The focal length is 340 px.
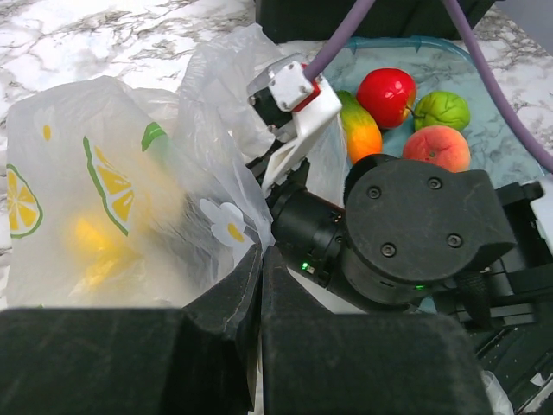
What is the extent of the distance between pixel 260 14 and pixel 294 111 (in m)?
0.40

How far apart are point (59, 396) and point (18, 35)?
61.8cm

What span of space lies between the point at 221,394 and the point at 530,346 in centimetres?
46.6

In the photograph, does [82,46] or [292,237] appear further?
[82,46]

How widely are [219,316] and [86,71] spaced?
50.8 cm

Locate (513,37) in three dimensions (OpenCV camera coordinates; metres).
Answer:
(0.451, -0.334, 0.642)

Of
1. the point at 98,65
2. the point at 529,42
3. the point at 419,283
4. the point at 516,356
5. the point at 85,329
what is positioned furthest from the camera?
the point at 529,42

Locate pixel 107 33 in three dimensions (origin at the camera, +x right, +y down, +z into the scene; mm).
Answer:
(-253, -264, 495)

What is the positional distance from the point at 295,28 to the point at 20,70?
0.39m

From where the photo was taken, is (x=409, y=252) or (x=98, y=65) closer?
(x=409, y=252)

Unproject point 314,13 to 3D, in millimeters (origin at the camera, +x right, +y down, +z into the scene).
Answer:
(52, -292, 494)

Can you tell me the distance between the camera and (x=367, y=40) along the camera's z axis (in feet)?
1.87

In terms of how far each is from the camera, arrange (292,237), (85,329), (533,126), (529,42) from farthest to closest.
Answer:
(529,42), (533,126), (292,237), (85,329)

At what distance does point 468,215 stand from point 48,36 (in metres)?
0.58

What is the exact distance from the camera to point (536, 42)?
0.65 m

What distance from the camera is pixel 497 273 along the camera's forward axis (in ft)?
0.64

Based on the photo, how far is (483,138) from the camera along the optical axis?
1.700ft

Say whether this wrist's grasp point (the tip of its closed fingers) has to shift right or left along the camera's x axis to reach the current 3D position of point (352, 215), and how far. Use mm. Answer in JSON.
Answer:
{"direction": "right", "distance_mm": 38}

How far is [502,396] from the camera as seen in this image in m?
0.36

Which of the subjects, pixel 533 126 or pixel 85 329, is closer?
pixel 85 329

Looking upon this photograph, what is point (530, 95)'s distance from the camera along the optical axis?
0.58 metres

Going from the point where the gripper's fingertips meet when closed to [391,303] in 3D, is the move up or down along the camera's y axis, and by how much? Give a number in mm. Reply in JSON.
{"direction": "down", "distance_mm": 28}

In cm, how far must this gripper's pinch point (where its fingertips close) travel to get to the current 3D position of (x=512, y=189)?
15.7

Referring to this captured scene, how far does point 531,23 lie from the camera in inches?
25.86

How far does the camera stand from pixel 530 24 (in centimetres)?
65.8

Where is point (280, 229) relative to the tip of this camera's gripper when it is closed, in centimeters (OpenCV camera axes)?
(0.7, -0.8, 6.3)

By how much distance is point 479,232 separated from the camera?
5.41 inches
